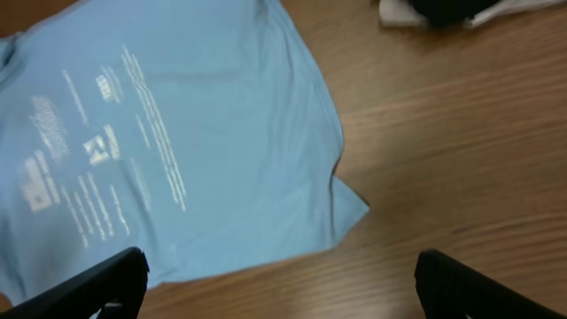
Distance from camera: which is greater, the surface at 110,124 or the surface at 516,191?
the surface at 110,124

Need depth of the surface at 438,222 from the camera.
0.332 metres

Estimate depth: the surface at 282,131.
0.381 metres

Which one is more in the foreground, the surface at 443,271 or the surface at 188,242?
the surface at 443,271

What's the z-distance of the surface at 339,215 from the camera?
0.363 metres

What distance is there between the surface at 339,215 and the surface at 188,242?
0.227 metres

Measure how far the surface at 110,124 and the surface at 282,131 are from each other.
0.287 metres

